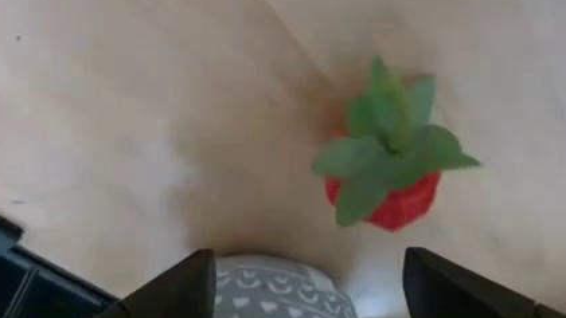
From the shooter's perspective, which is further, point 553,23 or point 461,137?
point 461,137

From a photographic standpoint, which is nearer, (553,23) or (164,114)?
(553,23)

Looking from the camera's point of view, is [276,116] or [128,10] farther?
[276,116]

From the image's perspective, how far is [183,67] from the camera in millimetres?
124

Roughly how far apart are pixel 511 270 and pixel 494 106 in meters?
0.097

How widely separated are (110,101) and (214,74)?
0.037 m

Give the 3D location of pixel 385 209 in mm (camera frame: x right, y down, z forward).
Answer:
(26, 13, 112)

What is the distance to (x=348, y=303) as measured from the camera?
18.8 centimetres

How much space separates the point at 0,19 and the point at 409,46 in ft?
0.360

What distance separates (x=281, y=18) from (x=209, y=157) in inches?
2.32

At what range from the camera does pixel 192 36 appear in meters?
0.116

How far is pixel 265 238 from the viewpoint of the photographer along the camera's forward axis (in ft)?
0.606

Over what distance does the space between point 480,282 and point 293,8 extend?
74 mm

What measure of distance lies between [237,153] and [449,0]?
78 mm

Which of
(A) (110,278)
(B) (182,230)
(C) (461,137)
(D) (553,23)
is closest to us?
(D) (553,23)

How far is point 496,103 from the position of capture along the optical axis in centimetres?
12.3

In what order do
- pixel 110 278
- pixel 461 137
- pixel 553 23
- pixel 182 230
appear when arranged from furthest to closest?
pixel 110 278
pixel 182 230
pixel 461 137
pixel 553 23

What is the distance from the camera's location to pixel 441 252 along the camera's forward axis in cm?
18.1

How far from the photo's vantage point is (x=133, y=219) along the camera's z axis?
0.186 meters

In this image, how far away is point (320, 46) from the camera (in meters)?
0.115

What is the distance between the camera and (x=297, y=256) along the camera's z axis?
7.59 inches

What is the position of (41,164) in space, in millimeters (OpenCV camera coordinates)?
(-94, 2, 164)

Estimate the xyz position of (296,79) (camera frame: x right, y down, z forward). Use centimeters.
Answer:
(0.4, -2.2, 12.3)
